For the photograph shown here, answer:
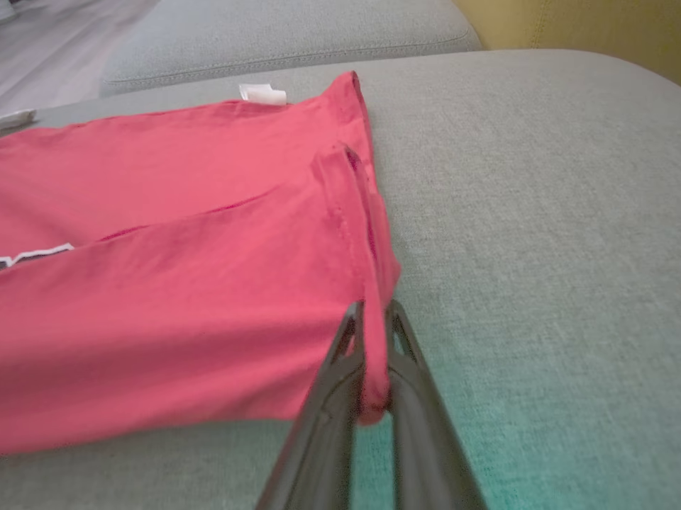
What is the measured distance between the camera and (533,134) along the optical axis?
0.712ft

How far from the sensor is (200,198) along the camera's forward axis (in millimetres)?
187

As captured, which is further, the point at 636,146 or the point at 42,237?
the point at 636,146

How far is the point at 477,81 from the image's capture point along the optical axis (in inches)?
11.03

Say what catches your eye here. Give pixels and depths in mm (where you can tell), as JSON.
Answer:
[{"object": "garment", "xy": [150, 283], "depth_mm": 142}, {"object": "hem", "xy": [373, 354]}]

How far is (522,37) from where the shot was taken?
1.510ft

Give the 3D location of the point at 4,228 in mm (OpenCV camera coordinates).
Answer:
(-172, -13, 188)

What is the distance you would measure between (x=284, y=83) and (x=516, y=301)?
0.862 ft

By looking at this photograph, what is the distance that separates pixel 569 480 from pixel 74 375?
0.164m

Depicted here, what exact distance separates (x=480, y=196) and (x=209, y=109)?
190 millimetres

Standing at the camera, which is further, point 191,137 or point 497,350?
point 191,137

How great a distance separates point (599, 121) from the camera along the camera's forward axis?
22.7 centimetres

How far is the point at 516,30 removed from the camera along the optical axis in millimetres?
464

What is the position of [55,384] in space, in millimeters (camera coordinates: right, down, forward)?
(-95, 43, 118)

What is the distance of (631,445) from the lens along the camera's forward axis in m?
0.100

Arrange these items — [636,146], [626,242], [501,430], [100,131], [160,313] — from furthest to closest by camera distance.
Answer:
[100,131]
[636,146]
[626,242]
[160,313]
[501,430]

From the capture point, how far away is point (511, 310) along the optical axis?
0.445ft

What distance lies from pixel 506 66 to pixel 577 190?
0.604ft
